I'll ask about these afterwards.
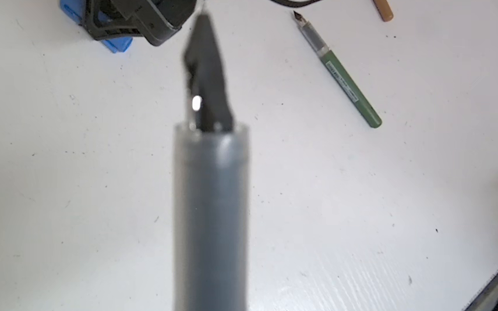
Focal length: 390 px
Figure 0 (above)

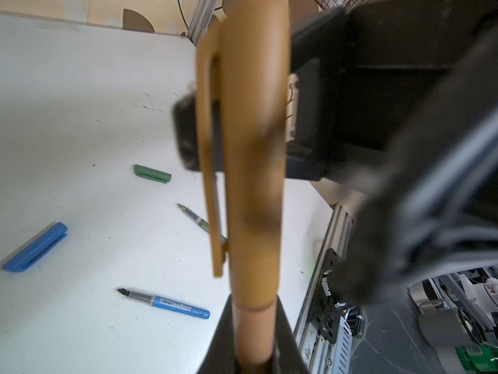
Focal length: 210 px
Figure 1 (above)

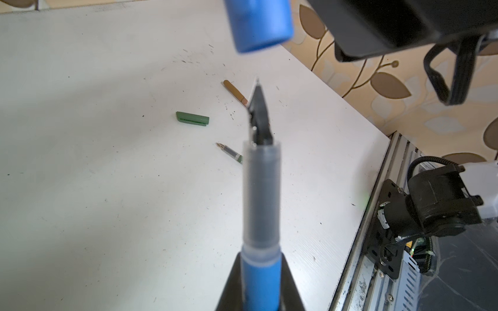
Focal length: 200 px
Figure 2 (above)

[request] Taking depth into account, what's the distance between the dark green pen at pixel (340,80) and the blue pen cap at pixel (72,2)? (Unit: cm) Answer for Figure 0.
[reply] 23.5 centimeters
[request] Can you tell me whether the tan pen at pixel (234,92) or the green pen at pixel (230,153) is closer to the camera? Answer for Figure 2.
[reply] the green pen
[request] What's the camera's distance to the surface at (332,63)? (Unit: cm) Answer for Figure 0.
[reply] 36.4 centimeters
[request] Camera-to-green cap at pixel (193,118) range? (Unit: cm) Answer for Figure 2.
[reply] 36.1 centimeters
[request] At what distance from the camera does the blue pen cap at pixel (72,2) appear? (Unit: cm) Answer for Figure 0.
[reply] 26.2 centimeters
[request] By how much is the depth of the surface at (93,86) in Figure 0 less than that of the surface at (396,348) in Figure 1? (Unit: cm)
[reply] 23.6 centimeters
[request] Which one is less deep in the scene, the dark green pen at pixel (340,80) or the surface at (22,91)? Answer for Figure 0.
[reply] the surface at (22,91)
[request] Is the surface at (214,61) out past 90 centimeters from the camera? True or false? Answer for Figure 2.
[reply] false
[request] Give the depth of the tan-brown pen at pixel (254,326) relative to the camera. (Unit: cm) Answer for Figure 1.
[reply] 5.6 centimeters
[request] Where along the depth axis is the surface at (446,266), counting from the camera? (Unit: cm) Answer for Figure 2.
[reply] 37.3 centimeters
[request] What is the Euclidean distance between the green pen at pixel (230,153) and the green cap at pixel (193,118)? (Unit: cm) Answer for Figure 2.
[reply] 9.0 centimeters
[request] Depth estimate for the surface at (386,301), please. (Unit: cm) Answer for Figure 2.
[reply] 30.6 centimeters
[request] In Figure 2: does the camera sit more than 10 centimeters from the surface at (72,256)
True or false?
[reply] true
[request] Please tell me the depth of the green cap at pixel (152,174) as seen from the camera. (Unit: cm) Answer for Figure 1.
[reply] 35.1 centimeters
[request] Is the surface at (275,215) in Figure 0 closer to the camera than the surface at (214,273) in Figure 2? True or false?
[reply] false
